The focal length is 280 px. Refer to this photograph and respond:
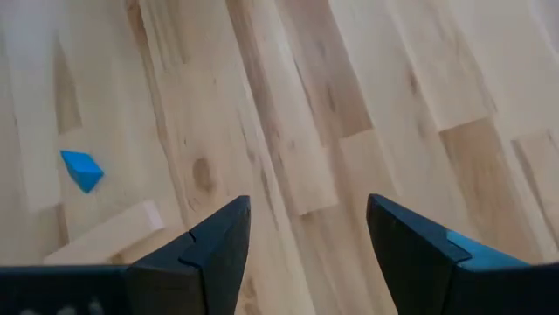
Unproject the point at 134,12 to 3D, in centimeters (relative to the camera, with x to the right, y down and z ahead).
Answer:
(-15.6, -14.9, 29.0)

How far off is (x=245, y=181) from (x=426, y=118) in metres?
0.155

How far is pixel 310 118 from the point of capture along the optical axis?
0.785 ft

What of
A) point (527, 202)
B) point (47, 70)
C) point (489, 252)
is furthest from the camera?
point (47, 70)

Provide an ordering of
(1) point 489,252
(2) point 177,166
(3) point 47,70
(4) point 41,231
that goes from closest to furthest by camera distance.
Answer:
(1) point 489,252, (2) point 177,166, (4) point 41,231, (3) point 47,70

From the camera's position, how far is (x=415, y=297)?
7.3 cm

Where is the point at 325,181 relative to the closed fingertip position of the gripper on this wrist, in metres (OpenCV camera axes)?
(0.021, 0.000, 0.123)

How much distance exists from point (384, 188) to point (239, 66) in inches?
6.45

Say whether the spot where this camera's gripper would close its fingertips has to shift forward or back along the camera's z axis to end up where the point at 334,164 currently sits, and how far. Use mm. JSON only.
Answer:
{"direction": "forward", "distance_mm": 122}

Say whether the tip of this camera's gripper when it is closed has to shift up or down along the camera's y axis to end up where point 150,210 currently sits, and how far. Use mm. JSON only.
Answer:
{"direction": "down", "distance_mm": 28}

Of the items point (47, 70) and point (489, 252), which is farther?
point (47, 70)

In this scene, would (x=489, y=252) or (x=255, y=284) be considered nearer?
(x=489, y=252)

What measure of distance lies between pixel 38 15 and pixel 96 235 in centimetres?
25.9

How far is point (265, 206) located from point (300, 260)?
0.171 feet

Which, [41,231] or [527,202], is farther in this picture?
[41,231]

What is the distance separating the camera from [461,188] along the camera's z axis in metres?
0.210

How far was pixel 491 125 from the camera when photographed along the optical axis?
20.9cm

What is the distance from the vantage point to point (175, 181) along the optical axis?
0.854 ft

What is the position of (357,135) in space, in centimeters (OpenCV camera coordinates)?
(5.8, -1.9, 23.0)

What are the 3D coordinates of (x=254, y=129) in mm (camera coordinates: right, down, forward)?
(-27, -25, 249)

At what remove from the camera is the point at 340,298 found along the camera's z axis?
8.66 inches

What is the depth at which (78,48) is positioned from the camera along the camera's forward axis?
0.301 m

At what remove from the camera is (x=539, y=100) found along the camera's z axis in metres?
0.204

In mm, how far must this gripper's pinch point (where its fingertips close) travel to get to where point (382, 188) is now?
130

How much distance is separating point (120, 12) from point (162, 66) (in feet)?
0.272

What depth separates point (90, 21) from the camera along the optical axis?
0.990 ft

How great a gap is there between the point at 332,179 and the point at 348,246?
5.3 cm
